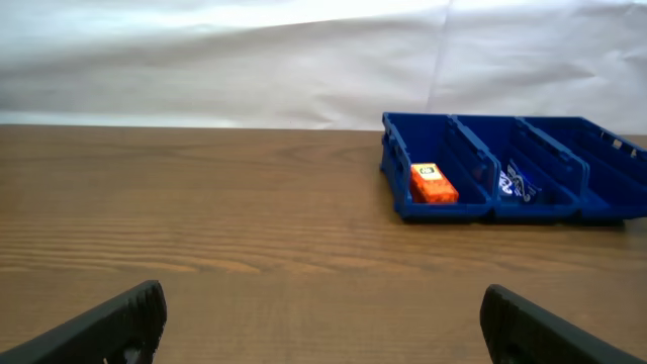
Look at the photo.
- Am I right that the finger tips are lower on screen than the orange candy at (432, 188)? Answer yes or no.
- Yes
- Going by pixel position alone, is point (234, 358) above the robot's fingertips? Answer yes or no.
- No
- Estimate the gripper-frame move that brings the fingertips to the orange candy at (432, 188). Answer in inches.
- Right 4.5 in / down 3.8 in / forward 10.5 in
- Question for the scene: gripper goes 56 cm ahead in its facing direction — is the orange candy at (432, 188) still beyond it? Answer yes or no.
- No
